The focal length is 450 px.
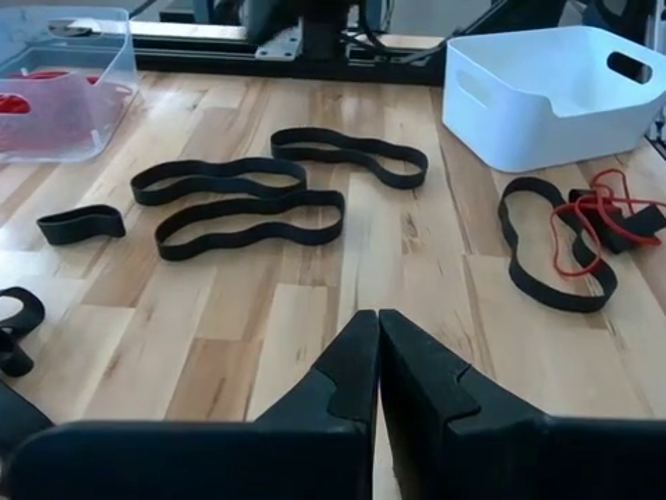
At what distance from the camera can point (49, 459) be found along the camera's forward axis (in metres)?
0.035

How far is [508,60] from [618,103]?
125 millimetres

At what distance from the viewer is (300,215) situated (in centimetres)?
36.7

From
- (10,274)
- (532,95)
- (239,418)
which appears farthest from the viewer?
(532,95)

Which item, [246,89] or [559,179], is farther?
[246,89]

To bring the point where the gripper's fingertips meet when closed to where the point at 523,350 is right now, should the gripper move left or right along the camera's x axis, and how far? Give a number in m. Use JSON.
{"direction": "right", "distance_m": 0.106}

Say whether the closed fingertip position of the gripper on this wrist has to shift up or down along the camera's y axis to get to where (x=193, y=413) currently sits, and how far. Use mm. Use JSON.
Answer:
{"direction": "down", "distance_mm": 68}

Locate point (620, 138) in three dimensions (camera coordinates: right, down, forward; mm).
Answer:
(279, -108, 428)

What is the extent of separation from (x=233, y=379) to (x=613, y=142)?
413mm

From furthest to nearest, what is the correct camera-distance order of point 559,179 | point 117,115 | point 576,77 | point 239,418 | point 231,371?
point 576,77, point 117,115, point 559,179, point 231,371, point 239,418

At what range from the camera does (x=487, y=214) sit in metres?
0.373

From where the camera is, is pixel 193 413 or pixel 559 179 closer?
pixel 193 413

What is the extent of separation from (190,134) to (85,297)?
22.0 cm

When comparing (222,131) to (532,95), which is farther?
(222,131)

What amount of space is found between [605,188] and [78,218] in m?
0.440

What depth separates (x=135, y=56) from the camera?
51.3cm

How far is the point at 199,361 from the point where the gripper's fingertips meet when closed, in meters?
0.186

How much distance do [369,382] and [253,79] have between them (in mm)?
550

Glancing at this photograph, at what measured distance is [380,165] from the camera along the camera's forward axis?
0.422m

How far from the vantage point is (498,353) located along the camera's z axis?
0.272 metres

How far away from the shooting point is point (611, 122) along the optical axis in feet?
1.337

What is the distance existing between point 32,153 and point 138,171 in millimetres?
97

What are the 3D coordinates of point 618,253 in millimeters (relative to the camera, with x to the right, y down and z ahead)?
(219, 3, 339)

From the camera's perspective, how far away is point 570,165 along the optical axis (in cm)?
42.9

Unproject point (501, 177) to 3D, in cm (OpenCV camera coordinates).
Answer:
(15.6, -6.7, 41.3)

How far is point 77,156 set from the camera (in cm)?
41.5

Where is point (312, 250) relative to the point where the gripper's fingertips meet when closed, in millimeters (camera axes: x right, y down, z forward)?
(-27, -19, 227)
